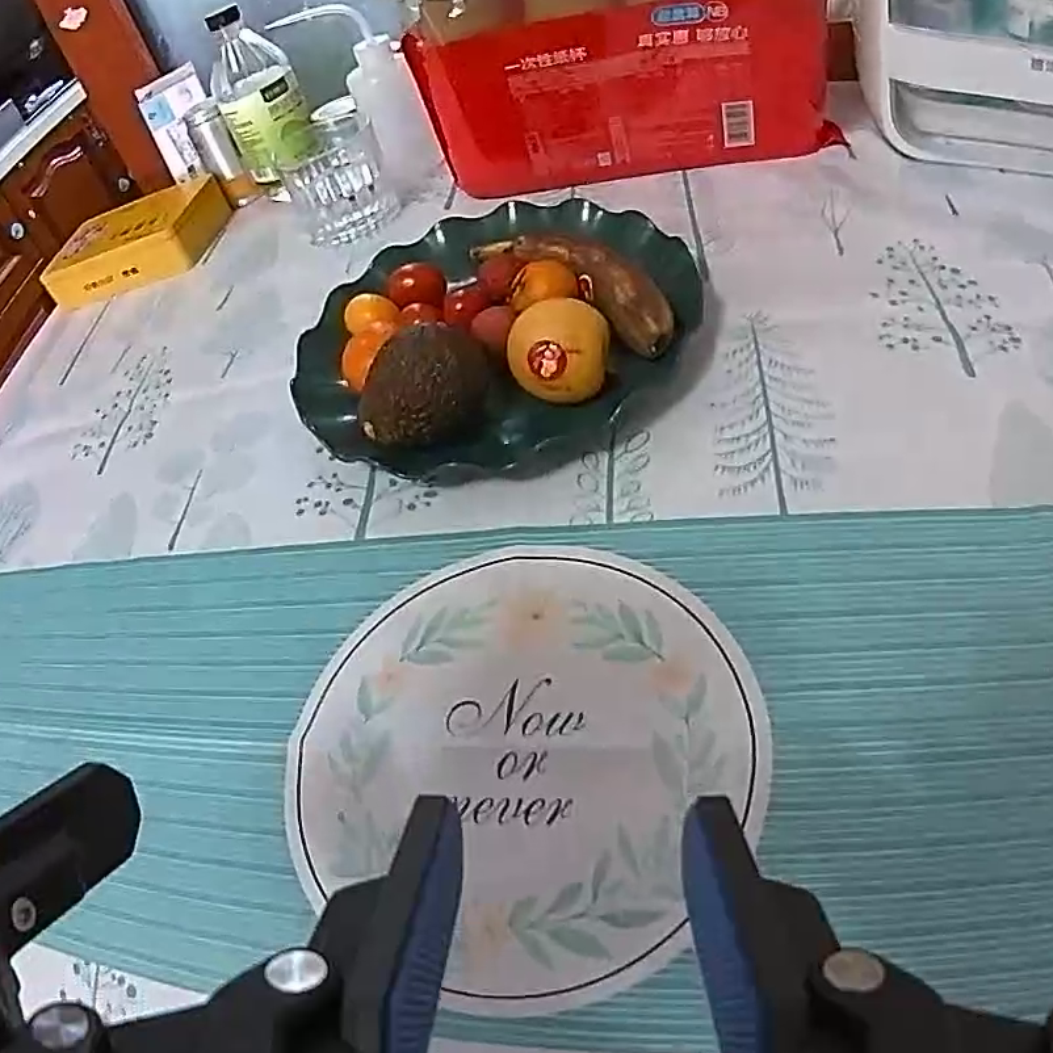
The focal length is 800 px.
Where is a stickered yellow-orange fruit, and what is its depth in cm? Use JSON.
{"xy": [558, 347], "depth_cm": 37.7}
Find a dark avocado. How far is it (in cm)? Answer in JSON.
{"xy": [424, 386], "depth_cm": 37.4}
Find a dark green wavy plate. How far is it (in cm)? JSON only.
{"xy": [437, 456], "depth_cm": 39.8}
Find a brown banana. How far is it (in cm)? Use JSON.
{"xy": [608, 285], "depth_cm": 41.1}
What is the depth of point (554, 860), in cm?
29.7
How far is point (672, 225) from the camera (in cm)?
49.7
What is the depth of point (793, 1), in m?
0.400
